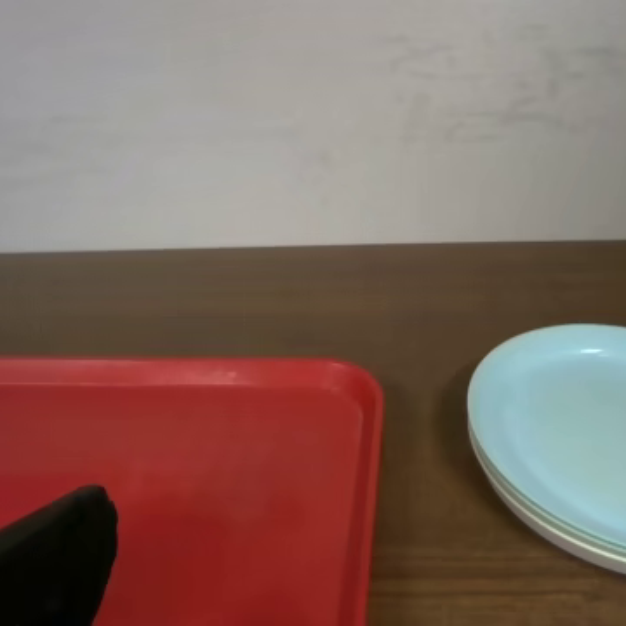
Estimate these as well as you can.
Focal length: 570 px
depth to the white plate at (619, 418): 0.35 m
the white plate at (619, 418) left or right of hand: Right
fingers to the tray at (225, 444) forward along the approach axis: 0.22 m
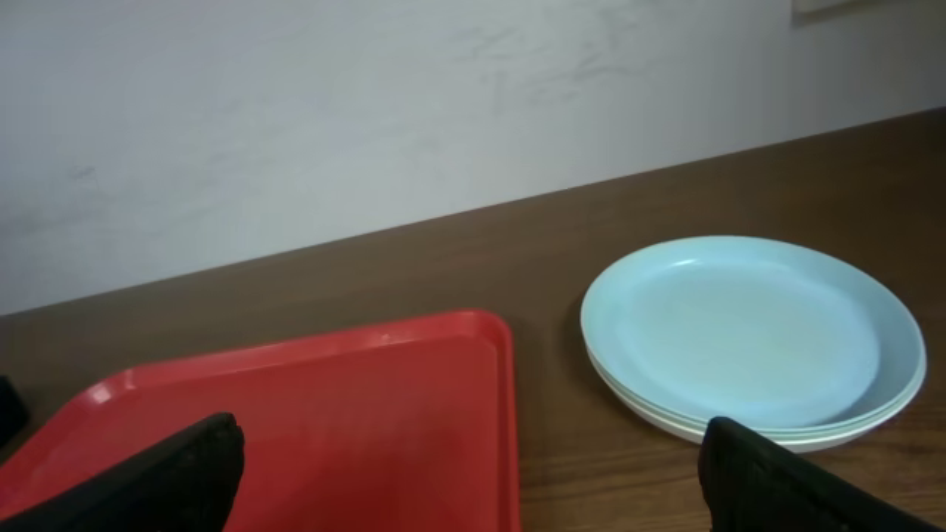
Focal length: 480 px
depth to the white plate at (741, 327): 0.33 m
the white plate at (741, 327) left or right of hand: Right
